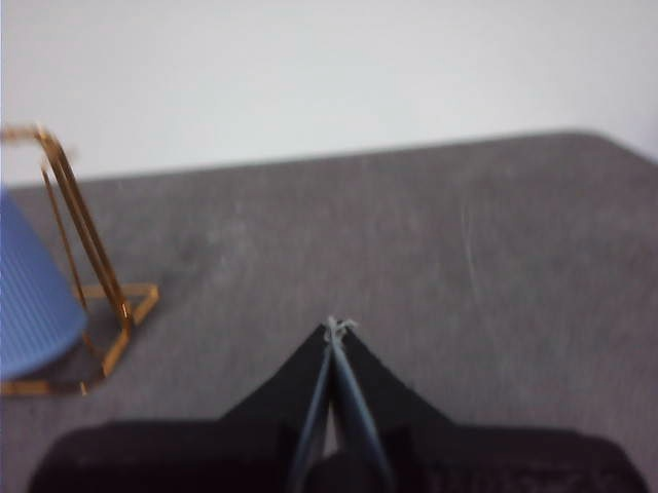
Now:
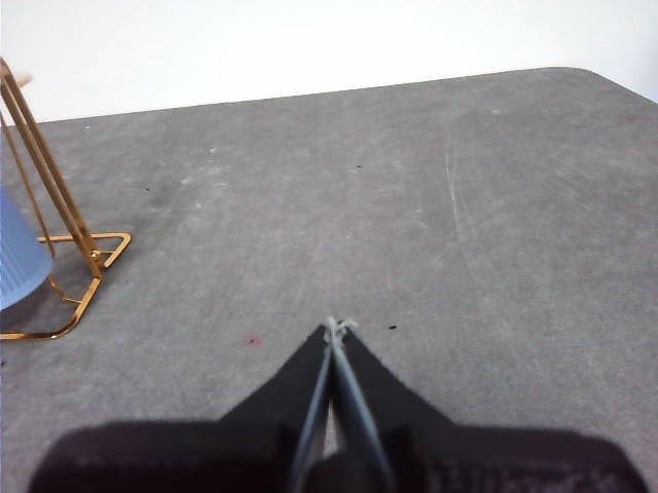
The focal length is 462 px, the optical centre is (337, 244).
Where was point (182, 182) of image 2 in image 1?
[209, 239]
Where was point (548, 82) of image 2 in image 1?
[559, 146]
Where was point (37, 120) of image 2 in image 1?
[77, 180]
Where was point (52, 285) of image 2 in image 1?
[85, 340]
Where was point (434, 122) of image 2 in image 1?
[449, 183]
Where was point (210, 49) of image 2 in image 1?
[238, 115]
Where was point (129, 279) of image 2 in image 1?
[156, 333]
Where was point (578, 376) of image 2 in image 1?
hidden
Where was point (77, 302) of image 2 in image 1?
[107, 355]
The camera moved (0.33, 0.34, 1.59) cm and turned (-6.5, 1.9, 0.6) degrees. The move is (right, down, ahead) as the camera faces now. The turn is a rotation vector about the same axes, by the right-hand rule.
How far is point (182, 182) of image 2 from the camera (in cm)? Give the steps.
Same point in image 1: (209, 239)
Lens distortion: small
Without the rotation = (209, 239) rotated by (6.5, -1.9, -0.6) degrees = (191, 187)
Shift in x = 191 − 182 = 9 px, too small to triangulate
Depth ≈ 49.5 cm
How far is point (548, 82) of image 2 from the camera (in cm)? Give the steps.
Same point in image 1: (559, 146)
Lens distortion: small
Without the rotation = (559, 146) rotated by (6.5, -1.9, -0.6) degrees = (546, 89)
Shift in y = 89 − 82 = 7 px, too small to triangulate
Depth ≈ 66.7 cm
